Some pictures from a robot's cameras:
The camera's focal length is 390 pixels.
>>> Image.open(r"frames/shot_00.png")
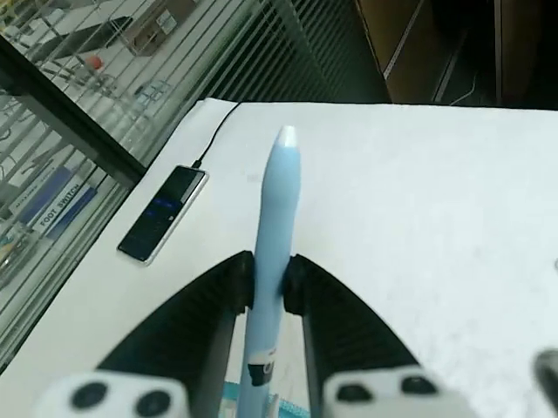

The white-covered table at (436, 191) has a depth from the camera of 0.438 m.
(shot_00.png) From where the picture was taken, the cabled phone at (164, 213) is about 0.611 m away.
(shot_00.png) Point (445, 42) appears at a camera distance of 1.498 m.
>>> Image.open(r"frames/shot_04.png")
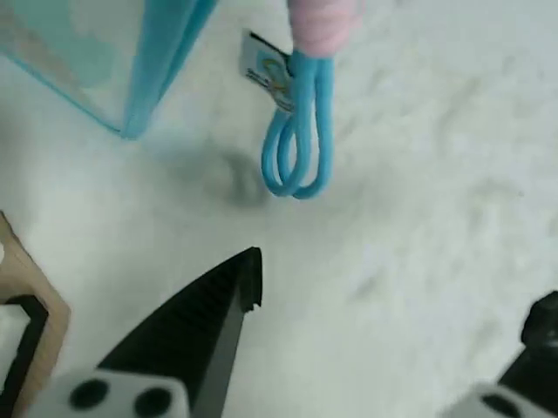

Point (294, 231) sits 0.215 m from the camera.
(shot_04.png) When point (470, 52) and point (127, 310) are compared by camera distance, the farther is point (470, 52).
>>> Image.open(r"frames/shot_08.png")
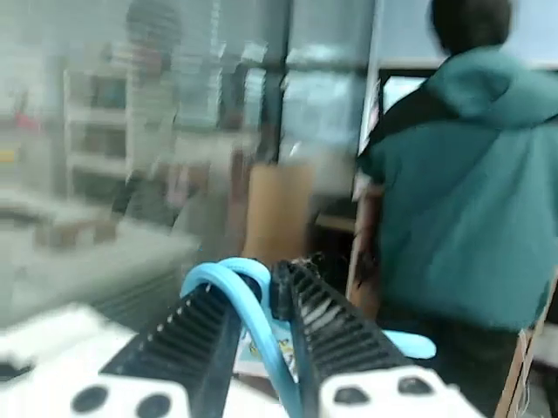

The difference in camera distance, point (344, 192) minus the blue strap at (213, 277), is 1.977 m.
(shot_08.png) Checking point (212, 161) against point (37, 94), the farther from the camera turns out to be point (212, 161).
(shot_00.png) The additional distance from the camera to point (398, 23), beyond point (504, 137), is 0.867 m.
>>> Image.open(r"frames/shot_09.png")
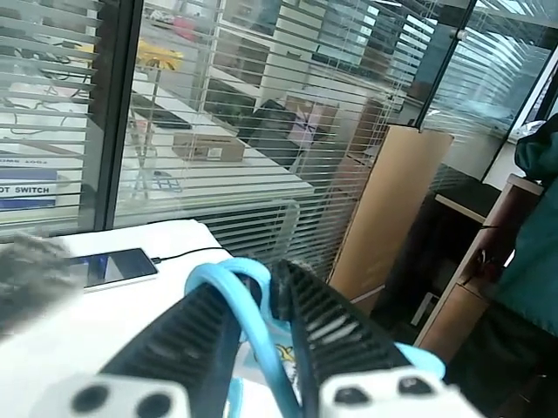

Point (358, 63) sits 1.019 m from the camera.
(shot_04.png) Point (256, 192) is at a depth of 0.222 m.
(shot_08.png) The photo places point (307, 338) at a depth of 0.094 m.
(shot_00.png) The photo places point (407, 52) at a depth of 1.320 m.
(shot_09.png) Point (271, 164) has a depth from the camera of 1.019 m.
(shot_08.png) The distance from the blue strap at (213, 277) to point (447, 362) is 1.041 m.
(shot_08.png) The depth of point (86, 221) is 0.863 m.
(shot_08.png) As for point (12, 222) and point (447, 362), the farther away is point (447, 362).
